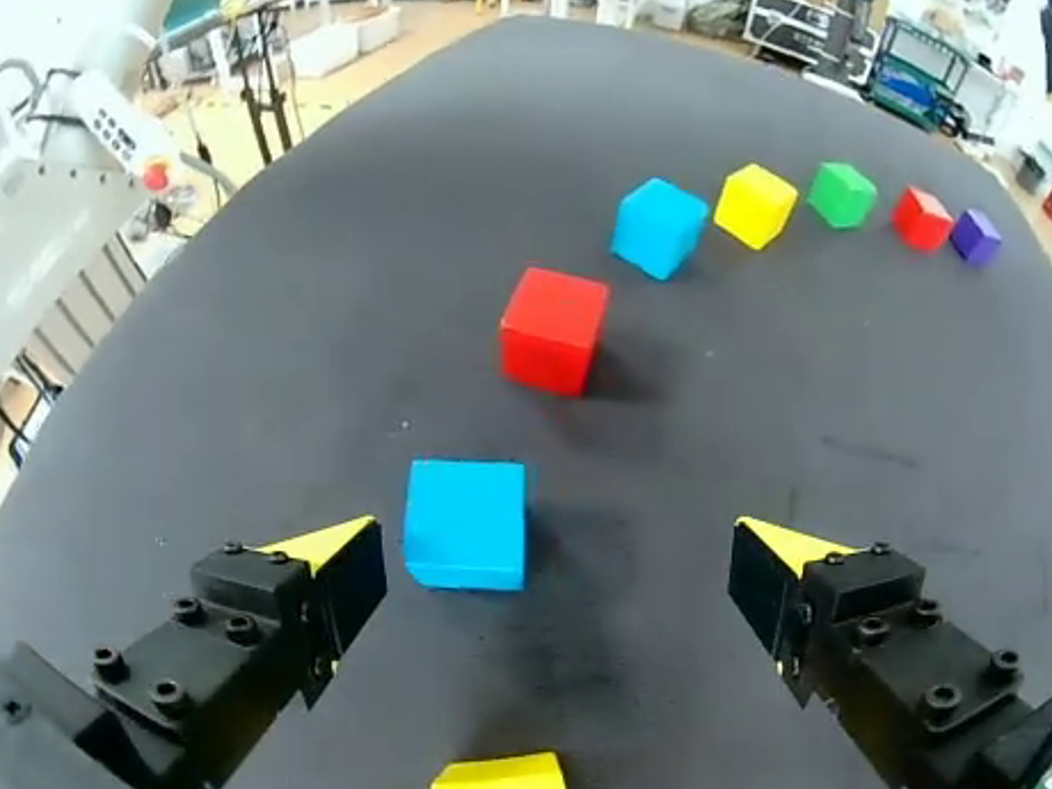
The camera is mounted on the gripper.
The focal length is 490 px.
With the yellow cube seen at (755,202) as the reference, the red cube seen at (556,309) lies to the left in the picture.
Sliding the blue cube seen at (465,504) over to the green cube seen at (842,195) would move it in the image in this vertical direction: up.
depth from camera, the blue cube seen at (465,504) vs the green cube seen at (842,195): closer
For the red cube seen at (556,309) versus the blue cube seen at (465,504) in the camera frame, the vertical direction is up.
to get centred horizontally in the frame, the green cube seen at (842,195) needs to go left.
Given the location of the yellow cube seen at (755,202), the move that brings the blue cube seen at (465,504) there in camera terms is 12 centimeters right, 12 centimeters up and 11 centimeters forward.
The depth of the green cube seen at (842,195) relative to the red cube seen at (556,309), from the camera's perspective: farther.
